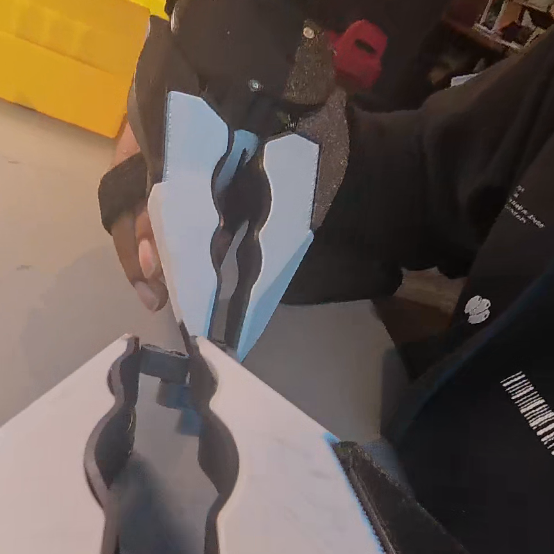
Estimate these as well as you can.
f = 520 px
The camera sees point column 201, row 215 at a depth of 19.5 cm.
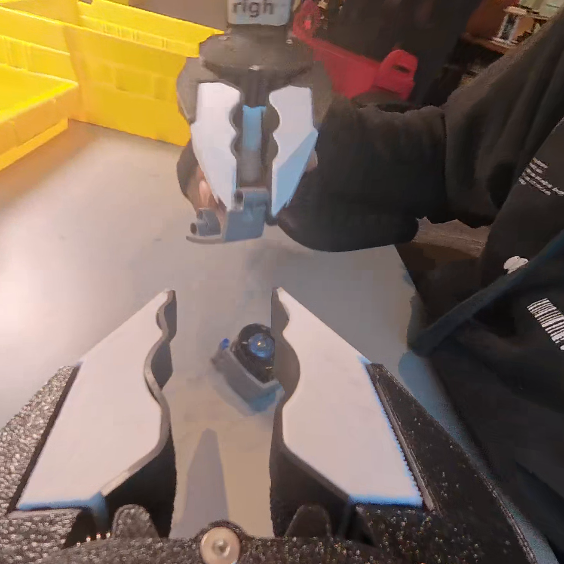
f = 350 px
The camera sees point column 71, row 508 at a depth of 5.1 cm.
